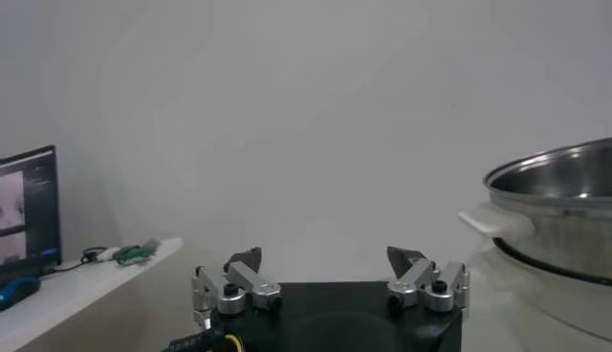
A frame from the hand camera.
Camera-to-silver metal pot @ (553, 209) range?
26.8 cm
